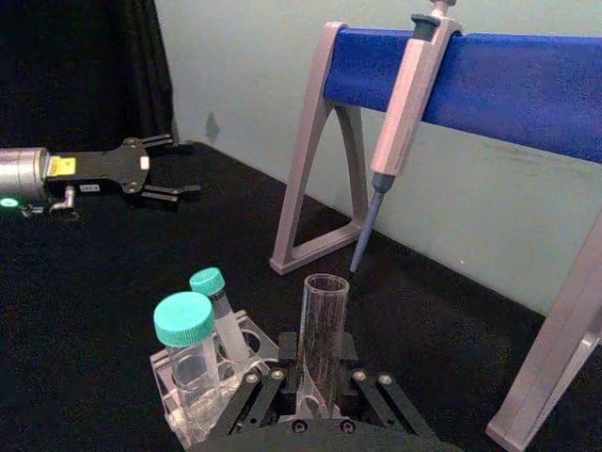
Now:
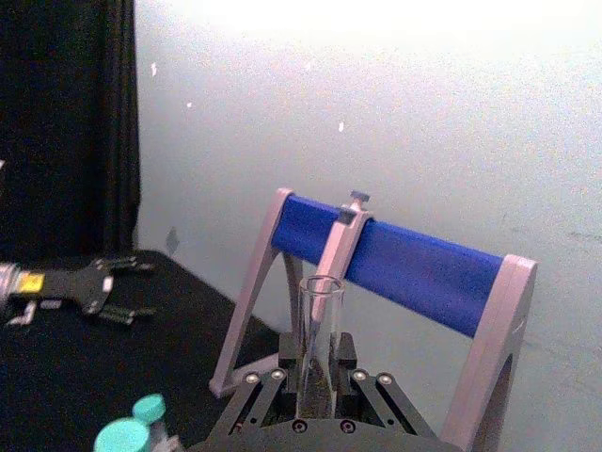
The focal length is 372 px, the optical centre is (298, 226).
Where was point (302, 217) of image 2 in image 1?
[360, 53]
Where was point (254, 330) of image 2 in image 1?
[310, 211]
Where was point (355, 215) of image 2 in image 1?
[437, 24]
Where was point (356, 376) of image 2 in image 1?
on the gripper
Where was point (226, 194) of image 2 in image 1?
[262, 60]
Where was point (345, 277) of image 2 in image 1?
[422, 118]
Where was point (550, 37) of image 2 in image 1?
out of view
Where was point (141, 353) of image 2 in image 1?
[193, 236]
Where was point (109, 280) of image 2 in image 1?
[145, 158]
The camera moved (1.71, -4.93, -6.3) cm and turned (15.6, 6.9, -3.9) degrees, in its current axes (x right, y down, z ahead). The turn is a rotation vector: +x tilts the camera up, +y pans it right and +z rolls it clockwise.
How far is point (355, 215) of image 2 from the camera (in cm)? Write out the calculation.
Match in image 1: (437, 24)
Lens distortion: small
With the camera's turn undone = (437, 24) rotated by (-15.6, -6.9, 3.9) degrees = (386, 152)
Parallax in y = 152 - 215 = -63 px
Pixels from centre = 152 - 226 = -74 px
Depth = (focal length · move down - pixels from centre · move ahead) / parallax = (372 · (-4.93) - (-74) · (-6.3)) / (-63) = (-1833.96 - 466.2) / (-63) = -2300.16 / (-63) = 36.5 cm
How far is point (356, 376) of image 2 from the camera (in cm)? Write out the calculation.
Match in image 1: it moves with the camera, so can't triangulate
Estimated depth ≈ 13.8 cm
